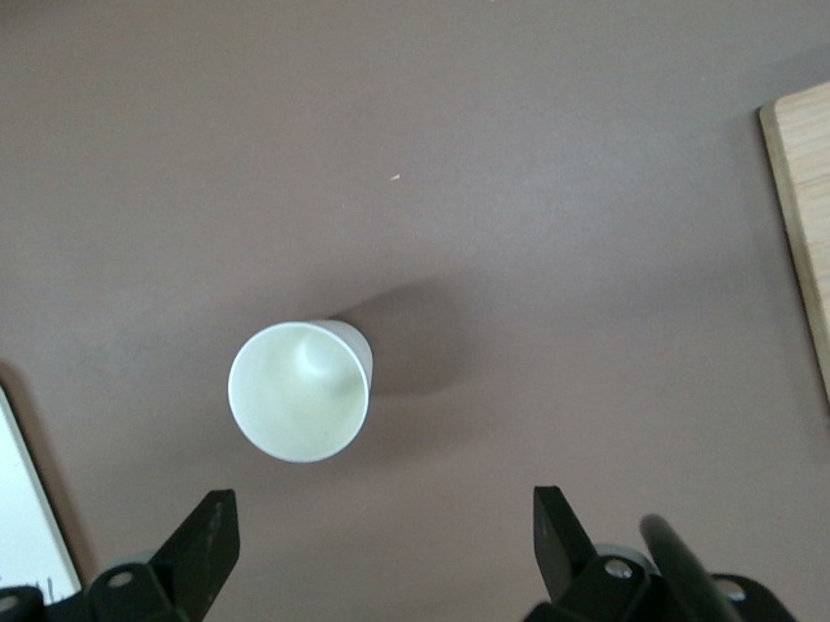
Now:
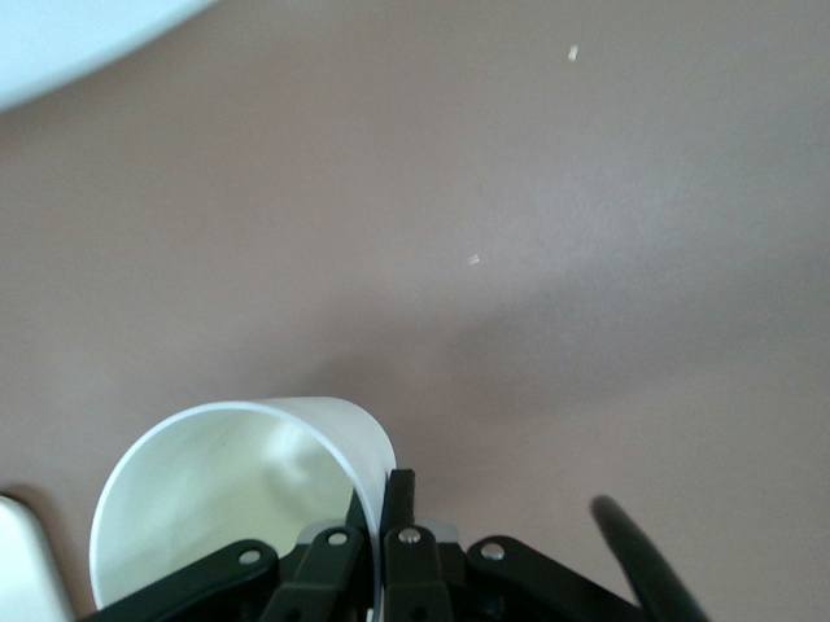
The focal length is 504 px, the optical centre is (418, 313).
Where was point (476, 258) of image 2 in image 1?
[398, 179]
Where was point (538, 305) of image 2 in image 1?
[449, 222]
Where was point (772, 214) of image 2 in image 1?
[644, 153]
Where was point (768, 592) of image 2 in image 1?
[618, 462]
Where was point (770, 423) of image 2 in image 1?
[631, 327]
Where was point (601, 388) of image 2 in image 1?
[497, 294]
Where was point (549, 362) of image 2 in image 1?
[455, 270]
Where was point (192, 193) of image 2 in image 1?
[153, 110]
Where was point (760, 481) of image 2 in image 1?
[620, 374]
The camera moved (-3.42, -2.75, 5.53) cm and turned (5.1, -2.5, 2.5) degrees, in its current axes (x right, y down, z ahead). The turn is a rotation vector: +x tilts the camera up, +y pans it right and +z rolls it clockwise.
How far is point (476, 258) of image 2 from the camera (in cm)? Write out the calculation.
In image 1: (398, 179)
Lens distortion: small
With the camera's turn undone = (398, 179) rotated by (-5.1, 2.5, -2.5) degrees = (415, 227)
Disparity in x = 415 − 476 = -61 px
Pixels from centre = 415 − 418 = -3 px
Depth = (focal length × move right − pixels from centre × move ahead) ÷ disparity = (504 × (-3.42) − (-3) × 5.53) ÷ (-61) = (-1723.68 − (-16.59)) ÷ (-61) = -1707.09 ÷ (-61) = 28.0 cm
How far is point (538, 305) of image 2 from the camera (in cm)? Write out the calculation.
In image 1: (449, 222)
Lens distortion: small
With the camera's turn undone = (449, 222) rotated by (-5.1, 2.5, -2.5) degrees = (468, 266)
Disparity in x = 468 − 538 = -70 px
Pixels from centre = 468 − 418 = 50 px
Depth = (focal length × move right − pixels from centre × move ahead) ÷ disparity = (504 × (-3.42) − 50 × 5.53) ÷ (-70) = (-1723.68 − 276.5) ÷ (-70) = -2000.18 ÷ (-70) = 28.6 cm
